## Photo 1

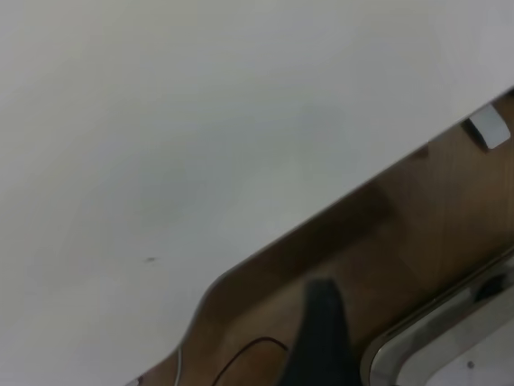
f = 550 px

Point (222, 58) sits 40.0 cm from the camera.
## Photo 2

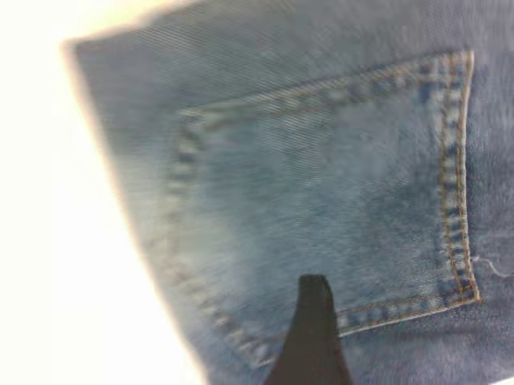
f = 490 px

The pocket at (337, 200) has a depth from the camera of 21.3 cm.
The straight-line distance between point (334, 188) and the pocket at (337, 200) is 0.6 cm.
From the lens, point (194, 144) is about 20.5 cm away.
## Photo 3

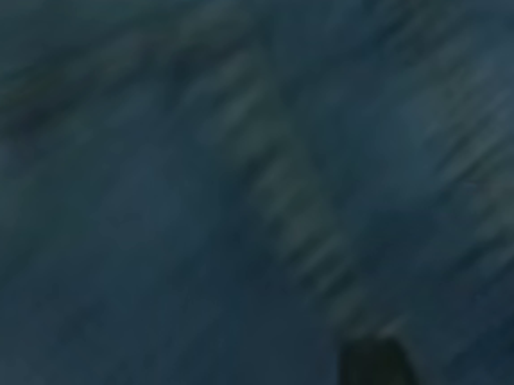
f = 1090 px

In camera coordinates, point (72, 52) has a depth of 25.8 cm.
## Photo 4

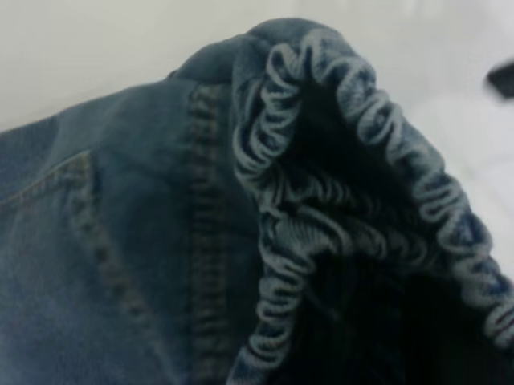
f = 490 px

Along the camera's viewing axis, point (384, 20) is 37.4 cm out.
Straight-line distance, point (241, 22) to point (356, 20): 8.9 cm.
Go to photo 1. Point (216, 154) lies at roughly 38.3 cm from the camera.
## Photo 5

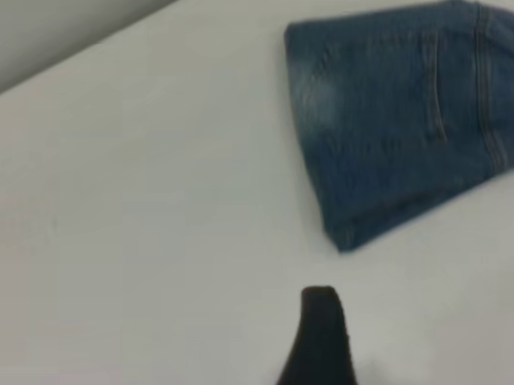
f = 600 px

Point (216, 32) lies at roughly 61.3 cm from the camera.
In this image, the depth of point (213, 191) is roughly 55.6 cm.
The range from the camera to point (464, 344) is 49.4 cm.
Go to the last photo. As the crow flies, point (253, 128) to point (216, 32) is 11.5 cm.
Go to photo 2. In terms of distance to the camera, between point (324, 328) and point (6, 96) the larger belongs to point (6, 96).
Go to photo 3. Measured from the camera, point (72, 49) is 25.8 cm away.
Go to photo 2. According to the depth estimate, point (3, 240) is 21.8 cm from the camera.
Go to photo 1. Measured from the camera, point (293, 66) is 40.1 cm away.
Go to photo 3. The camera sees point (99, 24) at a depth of 26.0 cm.
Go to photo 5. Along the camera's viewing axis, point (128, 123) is 58.8 cm out.
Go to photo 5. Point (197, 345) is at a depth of 51.4 cm.
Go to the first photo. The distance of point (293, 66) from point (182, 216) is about 13.5 cm.
